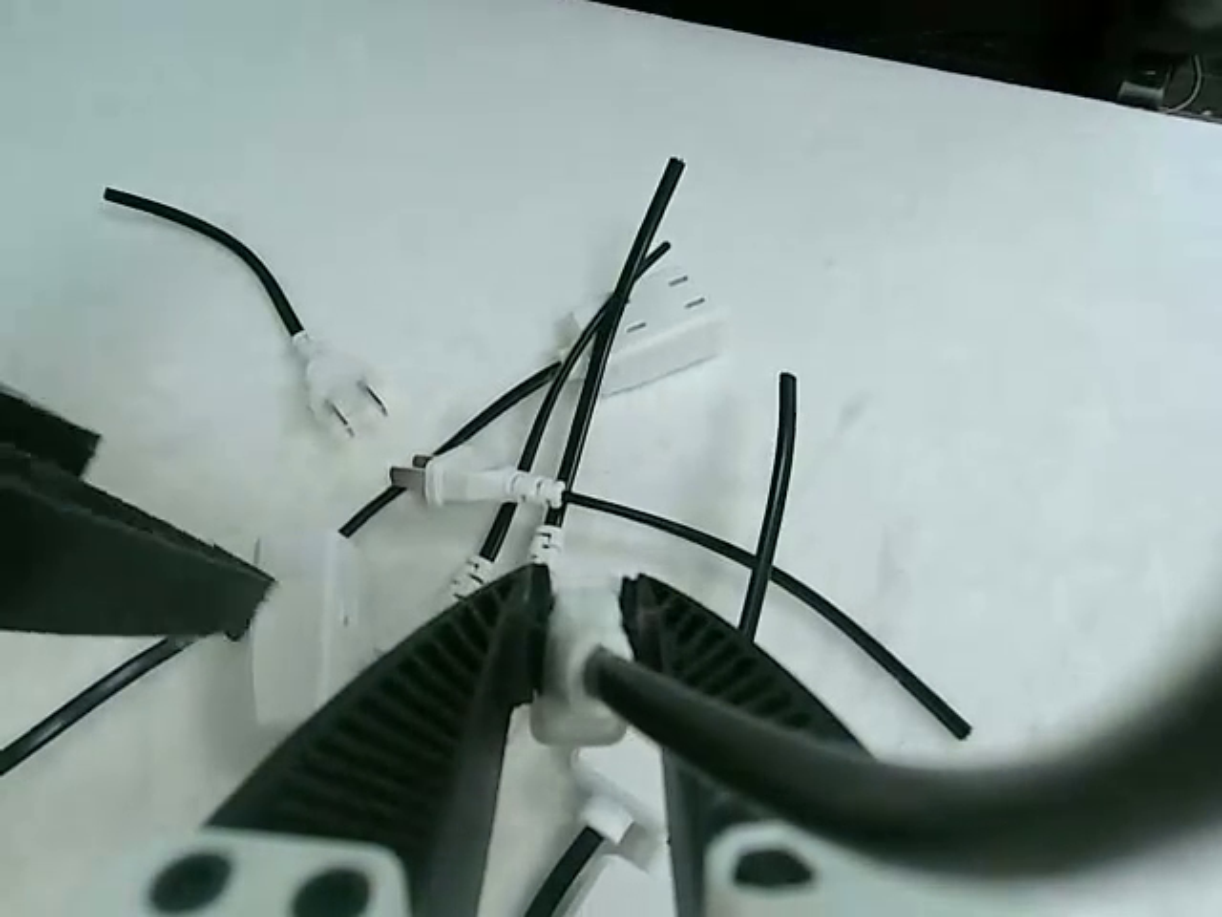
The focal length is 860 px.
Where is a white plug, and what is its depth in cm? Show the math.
Location: (346, 402)
Endpoints: (308, 393), (361, 365)
Apparent size = sqrt((361 - 308)^2 + (393 - 365)^2) = 60 px
Real size ≈ 1.9 cm
Depth = focal length * real size / apparent size = 860 * 1.9 / 60 = 27.2 cm
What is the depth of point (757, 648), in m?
0.112
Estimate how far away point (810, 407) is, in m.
0.289
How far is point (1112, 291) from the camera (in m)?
0.318
